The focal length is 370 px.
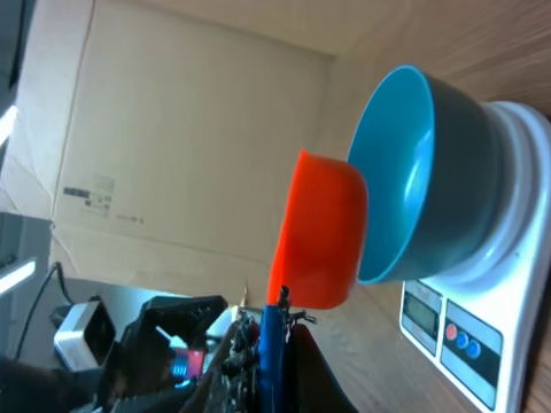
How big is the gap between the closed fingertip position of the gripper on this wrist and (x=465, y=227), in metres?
0.179

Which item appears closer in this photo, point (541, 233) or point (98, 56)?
point (541, 233)

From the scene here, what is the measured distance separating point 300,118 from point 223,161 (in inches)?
9.83

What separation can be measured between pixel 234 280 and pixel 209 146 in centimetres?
40.7

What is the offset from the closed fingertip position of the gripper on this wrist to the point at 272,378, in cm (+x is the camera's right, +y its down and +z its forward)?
(-0.2, -0.4, -2.8)

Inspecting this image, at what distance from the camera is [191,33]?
3.243 ft

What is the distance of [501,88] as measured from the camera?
319 mm

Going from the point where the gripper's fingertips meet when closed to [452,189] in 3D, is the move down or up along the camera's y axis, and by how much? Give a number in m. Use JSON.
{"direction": "up", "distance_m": 0.044}

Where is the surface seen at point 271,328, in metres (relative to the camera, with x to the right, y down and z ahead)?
(-0.001, 0.026, 0.079)

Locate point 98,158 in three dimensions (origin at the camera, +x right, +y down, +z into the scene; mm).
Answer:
(-496, -134, 1049)

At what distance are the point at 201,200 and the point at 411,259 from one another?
902mm

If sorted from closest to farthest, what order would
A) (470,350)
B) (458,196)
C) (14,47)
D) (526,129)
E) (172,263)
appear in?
(458,196), (526,129), (470,350), (172,263), (14,47)

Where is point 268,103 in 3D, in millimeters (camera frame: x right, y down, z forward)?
(-20, -287, 1042)

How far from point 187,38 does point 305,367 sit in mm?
1065

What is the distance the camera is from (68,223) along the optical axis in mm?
1090

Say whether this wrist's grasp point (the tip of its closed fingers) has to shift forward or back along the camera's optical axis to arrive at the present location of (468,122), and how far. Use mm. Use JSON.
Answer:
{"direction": "forward", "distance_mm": 130}

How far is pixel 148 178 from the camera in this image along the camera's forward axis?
1.067m

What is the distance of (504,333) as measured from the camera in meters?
0.238

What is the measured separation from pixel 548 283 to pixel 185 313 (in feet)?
1.032

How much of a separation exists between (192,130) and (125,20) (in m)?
0.325

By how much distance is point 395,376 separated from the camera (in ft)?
1.308

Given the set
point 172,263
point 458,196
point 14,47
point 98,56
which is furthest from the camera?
point 14,47

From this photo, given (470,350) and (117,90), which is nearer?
(470,350)

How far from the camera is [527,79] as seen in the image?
290 millimetres

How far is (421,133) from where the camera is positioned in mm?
333

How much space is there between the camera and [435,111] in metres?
0.216
